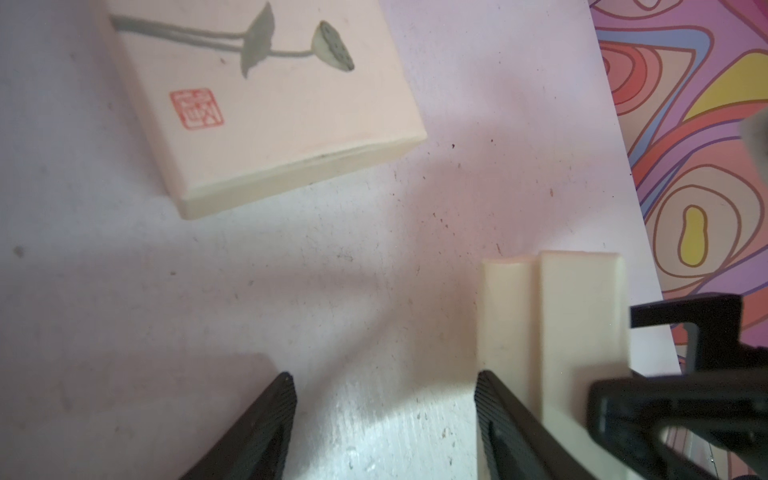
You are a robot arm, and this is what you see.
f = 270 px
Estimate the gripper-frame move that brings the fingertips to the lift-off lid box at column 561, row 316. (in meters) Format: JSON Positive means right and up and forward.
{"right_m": 0.056, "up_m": 0.028, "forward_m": 0.003}
